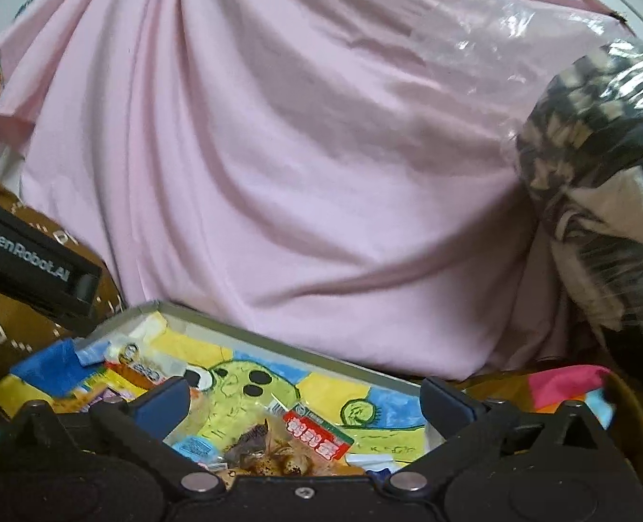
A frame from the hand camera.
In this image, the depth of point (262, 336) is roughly 38 cm.
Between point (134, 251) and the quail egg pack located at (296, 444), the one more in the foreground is the quail egg pack located at (296, 444).
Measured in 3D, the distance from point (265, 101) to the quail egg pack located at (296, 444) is 40 cm.
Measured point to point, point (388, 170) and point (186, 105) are 29 cm apart.
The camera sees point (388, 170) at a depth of 45 cm.
